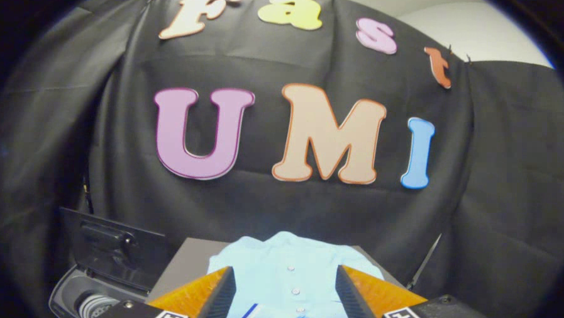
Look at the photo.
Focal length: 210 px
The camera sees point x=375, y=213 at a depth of 63cm.
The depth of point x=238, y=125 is 55cm.
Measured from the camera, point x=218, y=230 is 56cm away.
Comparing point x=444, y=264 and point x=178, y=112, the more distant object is point x=444, y=264.
